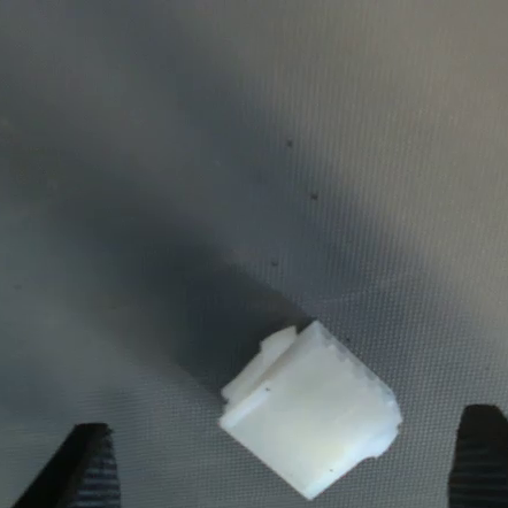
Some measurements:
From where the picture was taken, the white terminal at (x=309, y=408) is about 12 cm away.
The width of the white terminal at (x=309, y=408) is 3 cm.
